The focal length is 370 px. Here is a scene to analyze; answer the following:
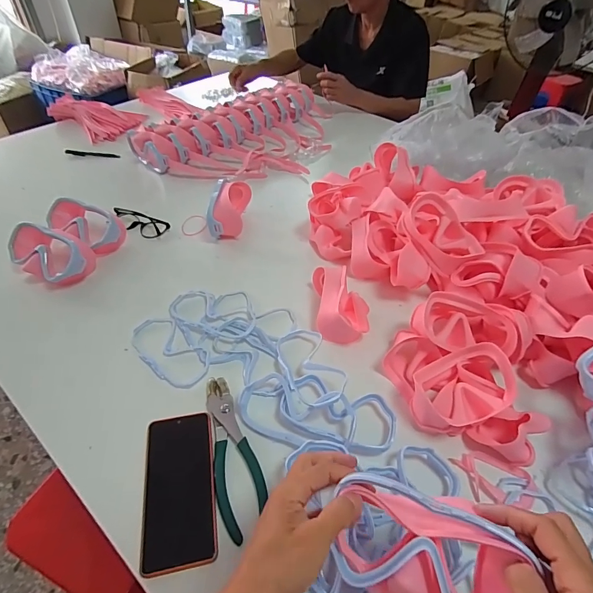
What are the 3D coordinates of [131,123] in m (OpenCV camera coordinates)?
(-0.489, -0.513, 1.099)

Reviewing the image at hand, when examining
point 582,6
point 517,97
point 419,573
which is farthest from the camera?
point 517,97

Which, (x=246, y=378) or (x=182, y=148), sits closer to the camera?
(x=246, y=378)

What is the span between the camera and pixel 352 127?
1.240 meters

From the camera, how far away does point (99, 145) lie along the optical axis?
1.026m

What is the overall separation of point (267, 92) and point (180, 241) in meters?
0.648

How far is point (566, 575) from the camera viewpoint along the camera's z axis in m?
0.229

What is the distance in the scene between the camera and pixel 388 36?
1.247 metres

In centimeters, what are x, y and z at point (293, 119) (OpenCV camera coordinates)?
(-1.0, -55.0, 114.9)

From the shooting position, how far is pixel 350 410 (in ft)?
1.537

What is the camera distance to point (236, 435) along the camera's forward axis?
0.472 metres

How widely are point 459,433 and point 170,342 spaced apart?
43.4cm

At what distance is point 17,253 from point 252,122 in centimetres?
68.4

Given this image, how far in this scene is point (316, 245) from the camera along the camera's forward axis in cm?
73.7

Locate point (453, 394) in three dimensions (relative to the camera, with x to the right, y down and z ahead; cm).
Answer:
(20.6, 12.9, 48.6)

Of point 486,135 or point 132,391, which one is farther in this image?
point 486,135

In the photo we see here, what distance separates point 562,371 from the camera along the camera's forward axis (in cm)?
51.7

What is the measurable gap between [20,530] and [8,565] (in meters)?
0.541

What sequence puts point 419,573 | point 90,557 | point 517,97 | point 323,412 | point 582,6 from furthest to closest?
1. point 517,97
2. point 582,6
3. point 90,557
4. point 323,412
5. point 419,573

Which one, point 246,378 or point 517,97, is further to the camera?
point 517,97

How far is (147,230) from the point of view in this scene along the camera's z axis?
2.483ft

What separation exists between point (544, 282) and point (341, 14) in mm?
1229

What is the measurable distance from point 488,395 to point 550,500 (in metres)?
0.132
